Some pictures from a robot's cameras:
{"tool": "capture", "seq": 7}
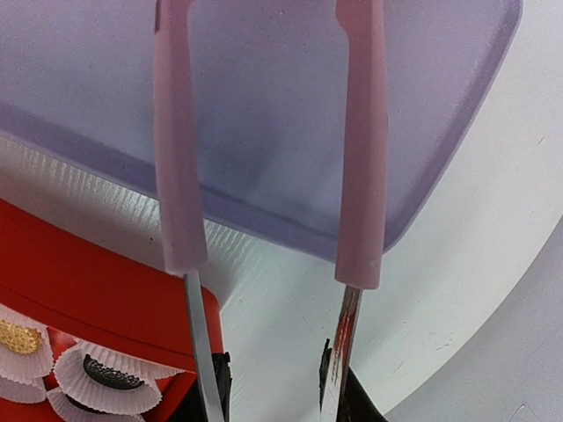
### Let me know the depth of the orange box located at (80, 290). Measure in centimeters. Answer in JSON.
{"answer_cm": 11.3}

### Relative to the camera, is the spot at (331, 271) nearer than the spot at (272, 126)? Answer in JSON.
{"answer": false}

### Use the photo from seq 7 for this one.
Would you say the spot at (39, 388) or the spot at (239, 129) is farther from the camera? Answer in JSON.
{"answer": "spot at (39, 388)"}

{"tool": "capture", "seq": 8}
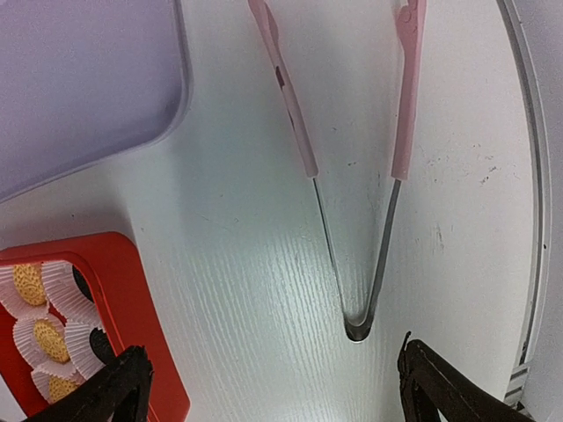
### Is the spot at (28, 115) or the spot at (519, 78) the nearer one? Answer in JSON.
{"answer": "spot at (519, 78)"}

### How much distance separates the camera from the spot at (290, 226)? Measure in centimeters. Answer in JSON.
{"answer_cm": 19.3}

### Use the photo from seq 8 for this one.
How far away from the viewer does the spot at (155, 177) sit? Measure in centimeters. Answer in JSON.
{"answer_cm": 19.3}

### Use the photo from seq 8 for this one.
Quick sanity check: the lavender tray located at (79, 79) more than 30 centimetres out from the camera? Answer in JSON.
{"answer": false}

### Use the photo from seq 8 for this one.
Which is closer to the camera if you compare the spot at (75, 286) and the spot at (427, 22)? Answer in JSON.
{"answer": "spot at (427, 22)"}

